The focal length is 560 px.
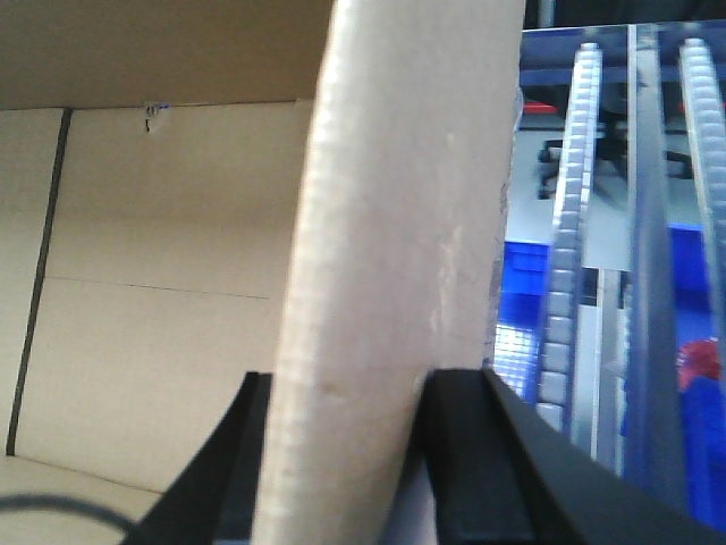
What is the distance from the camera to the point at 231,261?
1.208 ft

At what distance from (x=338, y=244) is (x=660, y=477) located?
1.581 ft

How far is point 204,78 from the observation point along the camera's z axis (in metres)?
0.349

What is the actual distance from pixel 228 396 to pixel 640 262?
1.535ft

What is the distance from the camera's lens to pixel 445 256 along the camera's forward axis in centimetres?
11.8

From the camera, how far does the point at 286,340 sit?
2.69 inches

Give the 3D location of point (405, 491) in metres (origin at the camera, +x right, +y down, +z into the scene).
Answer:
(0.007, 0.041, 0.099)

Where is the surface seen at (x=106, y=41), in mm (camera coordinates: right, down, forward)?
(-141, -117, 312)

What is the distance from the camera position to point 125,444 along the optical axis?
0.368m

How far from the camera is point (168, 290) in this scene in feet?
1.250

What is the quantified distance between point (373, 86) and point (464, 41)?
0.173 feet

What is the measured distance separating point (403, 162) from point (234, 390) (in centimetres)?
29.7

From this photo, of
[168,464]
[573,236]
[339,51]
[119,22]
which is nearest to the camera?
[339,51]

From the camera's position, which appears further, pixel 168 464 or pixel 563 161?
pixel 563 161

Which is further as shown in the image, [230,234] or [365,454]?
[230,234]

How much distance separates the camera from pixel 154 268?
388 mm

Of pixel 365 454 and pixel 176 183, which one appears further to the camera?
pixel 176 183

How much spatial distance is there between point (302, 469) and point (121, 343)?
1.174 feet

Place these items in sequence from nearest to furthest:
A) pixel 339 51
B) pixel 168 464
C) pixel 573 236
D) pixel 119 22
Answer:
pixel 339 51 → pixel 119 22 → pixel 168 464 → pixel 573 236

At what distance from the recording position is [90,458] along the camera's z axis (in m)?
0.377

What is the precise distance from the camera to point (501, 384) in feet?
0.342

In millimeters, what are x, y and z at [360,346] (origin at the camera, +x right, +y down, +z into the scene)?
(0, 12, 74)

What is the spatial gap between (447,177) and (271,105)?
285mm
